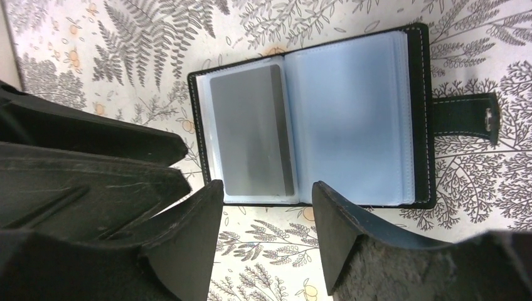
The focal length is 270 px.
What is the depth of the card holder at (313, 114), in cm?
17.8
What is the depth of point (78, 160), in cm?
9.3
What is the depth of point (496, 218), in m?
0.15
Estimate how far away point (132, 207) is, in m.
0.11
